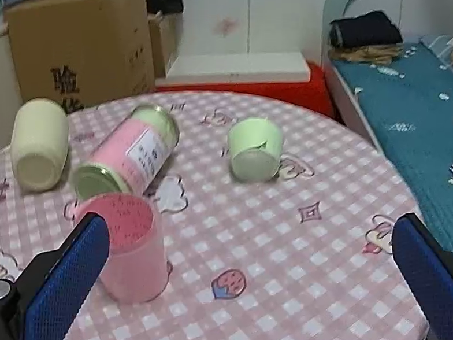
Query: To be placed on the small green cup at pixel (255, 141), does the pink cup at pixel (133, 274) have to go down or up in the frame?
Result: Up.
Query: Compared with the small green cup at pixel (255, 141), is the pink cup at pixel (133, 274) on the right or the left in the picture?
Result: Left.
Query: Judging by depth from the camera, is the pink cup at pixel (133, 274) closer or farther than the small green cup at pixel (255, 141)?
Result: Closer.
